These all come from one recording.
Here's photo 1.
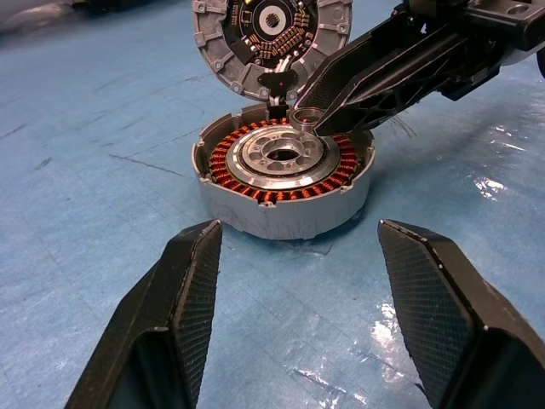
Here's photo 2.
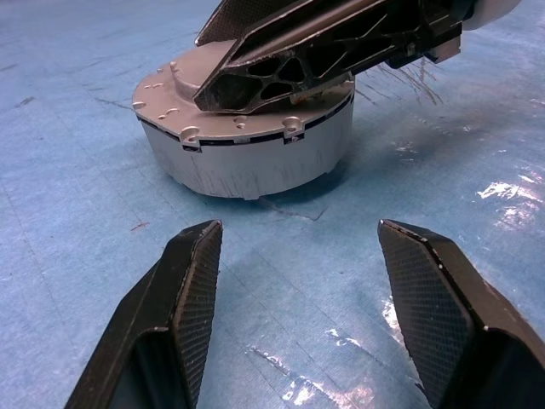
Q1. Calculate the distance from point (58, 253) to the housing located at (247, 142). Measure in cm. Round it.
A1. 8 centimetres

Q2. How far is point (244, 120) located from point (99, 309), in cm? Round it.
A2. 8 centimetres

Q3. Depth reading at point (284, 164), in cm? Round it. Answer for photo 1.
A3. 17 centimetres

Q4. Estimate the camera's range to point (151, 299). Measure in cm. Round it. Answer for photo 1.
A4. 7 centimetres

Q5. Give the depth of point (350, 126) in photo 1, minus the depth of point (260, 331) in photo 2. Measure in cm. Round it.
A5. 5 centimetres

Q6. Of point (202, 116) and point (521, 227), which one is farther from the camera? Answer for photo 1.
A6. point (202, 116)

